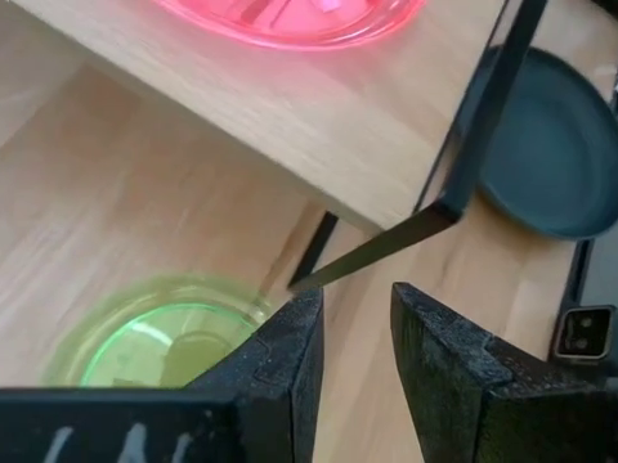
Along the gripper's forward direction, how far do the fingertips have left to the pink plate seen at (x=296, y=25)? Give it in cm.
9.6 centimeters
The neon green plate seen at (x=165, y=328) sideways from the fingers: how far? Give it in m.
Left by 0.108 meters
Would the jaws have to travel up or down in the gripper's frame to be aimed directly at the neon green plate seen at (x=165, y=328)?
Down
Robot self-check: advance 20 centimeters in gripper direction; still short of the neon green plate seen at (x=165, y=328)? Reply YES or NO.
NO
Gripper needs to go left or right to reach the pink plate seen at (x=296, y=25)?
Left
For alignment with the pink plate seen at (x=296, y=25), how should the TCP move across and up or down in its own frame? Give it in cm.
Left by 2.1 centimeters, up by 7.9 centimeters
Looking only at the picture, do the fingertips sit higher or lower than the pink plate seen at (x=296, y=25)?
Lower
